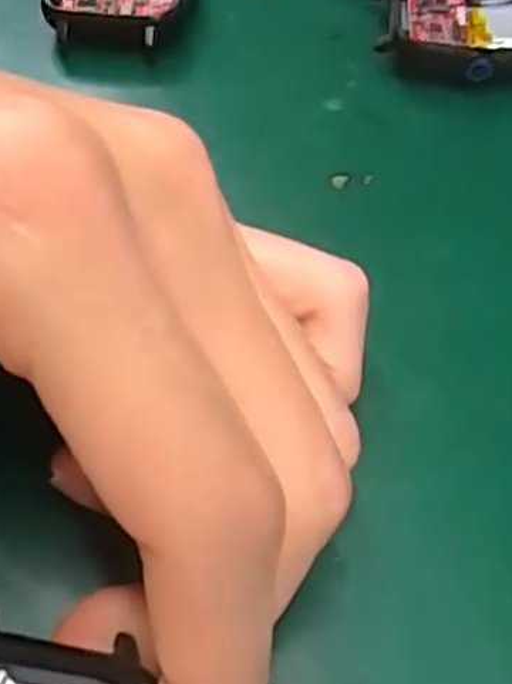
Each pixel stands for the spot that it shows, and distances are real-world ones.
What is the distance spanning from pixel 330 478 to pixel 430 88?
0.131 meters

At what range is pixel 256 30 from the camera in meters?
0.223

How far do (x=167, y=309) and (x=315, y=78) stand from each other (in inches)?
5.34

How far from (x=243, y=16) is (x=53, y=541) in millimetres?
156

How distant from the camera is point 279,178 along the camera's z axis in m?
0.197

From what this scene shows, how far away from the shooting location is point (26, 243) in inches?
3.54

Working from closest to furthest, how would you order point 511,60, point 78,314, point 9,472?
point 78,314 → point 9,472 → point 511,60

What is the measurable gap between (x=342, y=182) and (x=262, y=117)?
2.8 cm

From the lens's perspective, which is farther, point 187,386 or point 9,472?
point 9,472

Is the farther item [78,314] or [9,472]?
[9,472]

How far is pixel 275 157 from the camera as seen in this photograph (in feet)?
0.654

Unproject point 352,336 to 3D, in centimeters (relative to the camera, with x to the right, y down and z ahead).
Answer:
(1.8, -0.1, 15.0)

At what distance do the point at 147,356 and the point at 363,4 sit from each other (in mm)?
169

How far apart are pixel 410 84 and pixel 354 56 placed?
17 millimetres

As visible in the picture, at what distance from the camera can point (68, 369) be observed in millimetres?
93

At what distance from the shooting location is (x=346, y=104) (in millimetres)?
210

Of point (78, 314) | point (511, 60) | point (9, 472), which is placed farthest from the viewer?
point (511, 60)

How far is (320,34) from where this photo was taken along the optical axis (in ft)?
0.733

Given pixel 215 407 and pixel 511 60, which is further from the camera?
pixel 511 60

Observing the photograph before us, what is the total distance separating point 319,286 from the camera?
0.149 meters

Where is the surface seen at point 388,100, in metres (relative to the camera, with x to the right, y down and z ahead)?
(0.034, -0.062, 0.211)

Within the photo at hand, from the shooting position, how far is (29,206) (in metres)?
0.090

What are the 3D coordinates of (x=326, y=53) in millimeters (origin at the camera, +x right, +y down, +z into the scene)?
(18, -76, 217)
